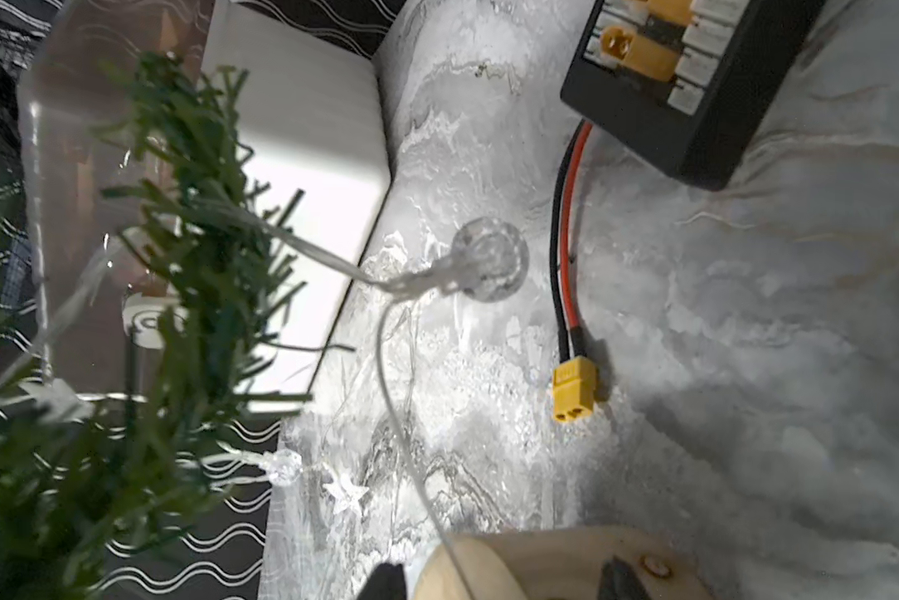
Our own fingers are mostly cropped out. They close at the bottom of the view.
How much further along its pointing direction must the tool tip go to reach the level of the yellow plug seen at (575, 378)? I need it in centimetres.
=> 8 cm
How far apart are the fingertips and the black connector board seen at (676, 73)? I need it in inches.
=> 5 in
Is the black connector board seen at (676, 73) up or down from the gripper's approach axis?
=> up
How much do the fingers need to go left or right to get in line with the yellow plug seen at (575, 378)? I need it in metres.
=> 0.02 m right
